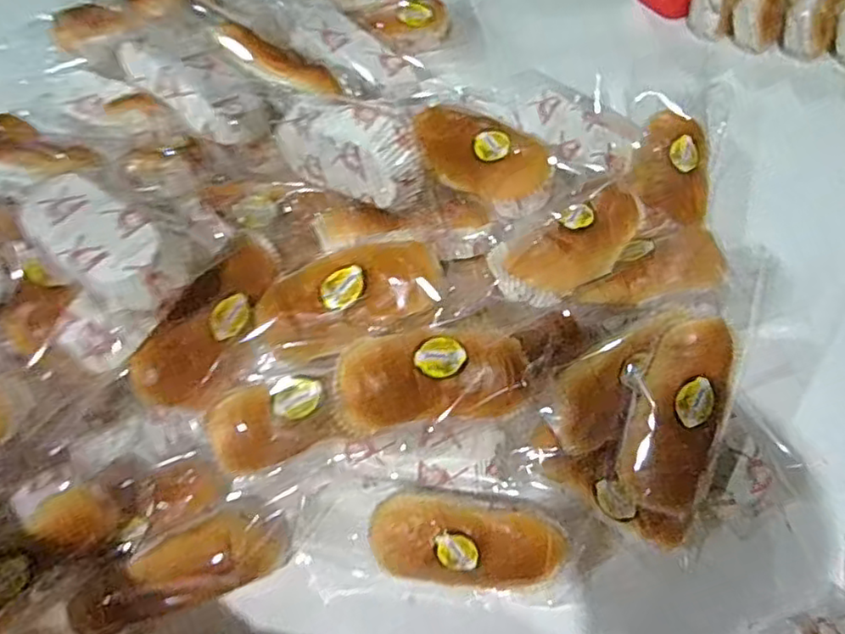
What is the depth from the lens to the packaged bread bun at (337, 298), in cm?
47.8
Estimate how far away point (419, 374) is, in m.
0.434
